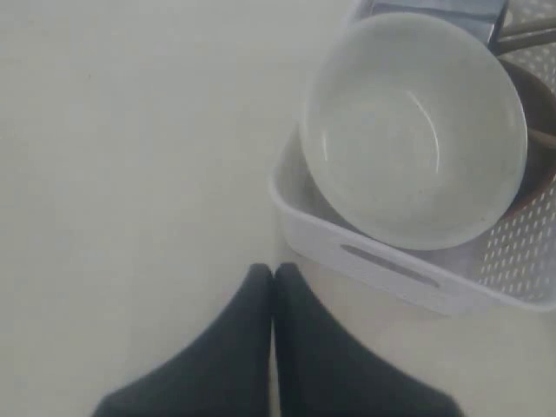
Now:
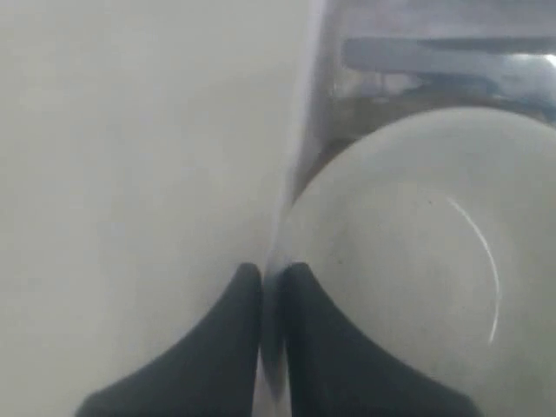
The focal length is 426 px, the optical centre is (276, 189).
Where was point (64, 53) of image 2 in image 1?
[195, 34]
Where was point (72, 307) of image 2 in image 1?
[163, 172]
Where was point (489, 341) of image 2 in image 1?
[446, 177]
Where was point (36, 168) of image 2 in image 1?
[161, 90]
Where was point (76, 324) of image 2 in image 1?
[164, 183]
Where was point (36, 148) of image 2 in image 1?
[164, 80]
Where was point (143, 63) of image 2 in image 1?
[241, 46]
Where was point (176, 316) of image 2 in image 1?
[233, 189]
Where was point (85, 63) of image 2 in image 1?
[206, 41]
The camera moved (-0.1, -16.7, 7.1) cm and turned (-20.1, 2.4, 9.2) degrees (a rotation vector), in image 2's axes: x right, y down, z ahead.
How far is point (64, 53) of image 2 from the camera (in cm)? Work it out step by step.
Same point in image 1: (195, 34)
Lens distortion: small
Without the rotation = (195, 34) rotated by (20.1, -2.4, -9.2) degrees = (113, -150)
Parallax in y = -150 − 53 = -203 px
Pixels from centre = -150 − 189 = -339 px
Depth = (focal length × move down − pixels from centre × move ahead) ÷ parallax = (426 × (-16.7) − (-339) × 7.1) ÷ (-203) = (-7114.2 − (-2406.9)) ÷ (-203) = -4707.3 ÷ (-203) = 23.2 cm
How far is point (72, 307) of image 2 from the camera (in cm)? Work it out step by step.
Same point in image 1: (163, 172)
Lens distortion: small
Without the rotation = (163, 172) rotated by (20.1, -2.4, -9.2) degrees = (120, 35)
Parallax in y = 35 − 307 = -272 px
Pixels from centre = 35 − 189 = -154 px
Depth = (focal length × move down − pixels from centre × move ahead) ÷ parallax = (426 × (-16.7) − (-154) × 7.1) ÷ (-272) = (-7114.2 − (-1093.4)) ÷ (-272) = -6020.8 ÷ (-272) = 22.1 cm
